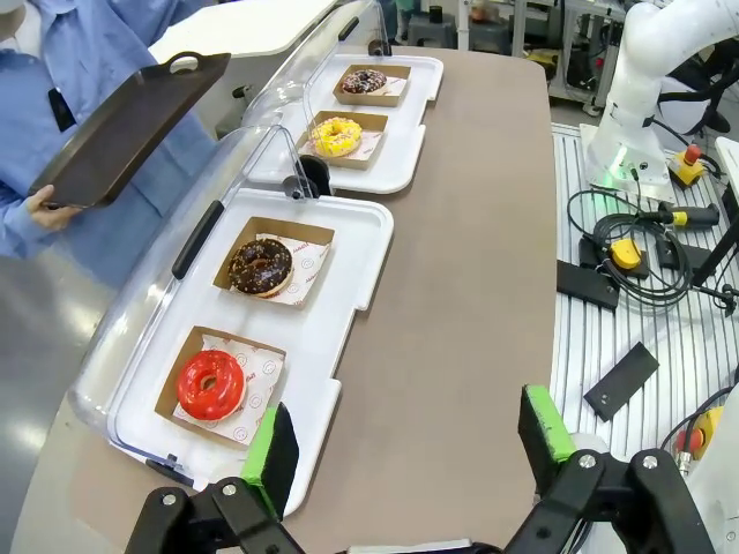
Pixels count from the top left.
> Please report the distance between the lens and the red donut near <210, 386>.
a. 19.3 in
b. 9.3 in
c. 4.5 in
a. 19.3 in
> Which one is more in the foreground, the surface at <394, 417> or the surface at <124, 43>?
a. the surface at <394, 417>
b. the surface at <124, 43>
a. the surface at <394, 417>
> I'd like the distance from the camera to the surface at <333, 130>.
a. 28.4 in
b. 53.8 in
a. 28.4 in
> Okay, how far behind the surface at <439, 522> does the surface at <515, 267> sit?
a. 23.7 in
b. 6.5 in
c. 12.4 in
b. 6.5 in
> Of the surface at <301, 440> and the surface at <284, 442>, which one is farther from the camera?
a. the surface at <301, 440>
b. the surface at <284, 442>
a. the surface at <301, 440>
> The surface at <439, 522> to the red donut near <210, 386>, how far?
a. 2.6 in
b. 12.5 in
c. 1.2 in
d. 5.7 in
b. 12.5 in
